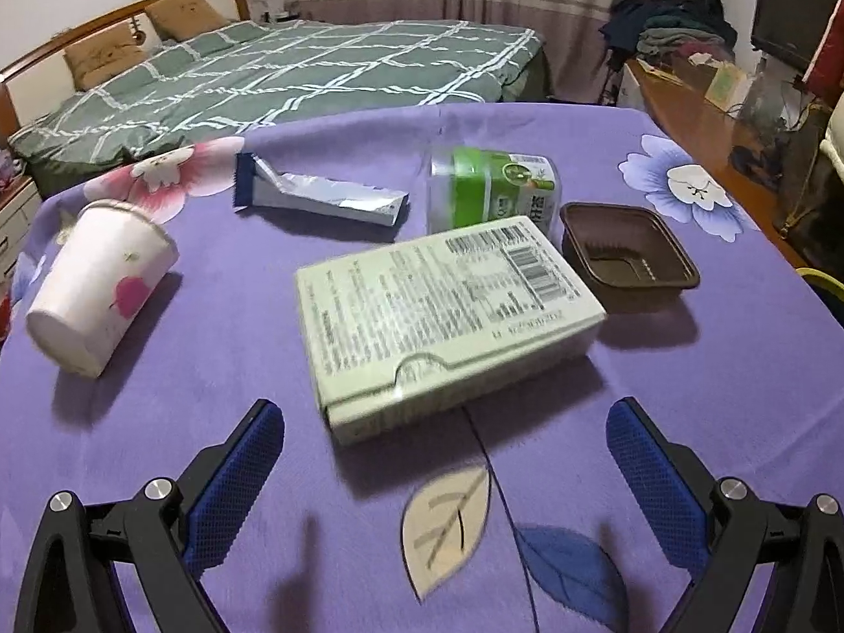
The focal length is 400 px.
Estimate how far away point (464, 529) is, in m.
0.124
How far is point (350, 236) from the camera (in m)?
0.232
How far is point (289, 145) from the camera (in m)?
0.285
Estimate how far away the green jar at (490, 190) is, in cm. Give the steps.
Actual size ≈ 7.0 cm
Opposite edges: (428, 188), (561, 193)
Apparent size = √((561 − 428)² + (193 − 188)²) = 133 px
Depth = focal length × actual size / apparent size = 400 × 7.0 / 133 = 21.1 cm
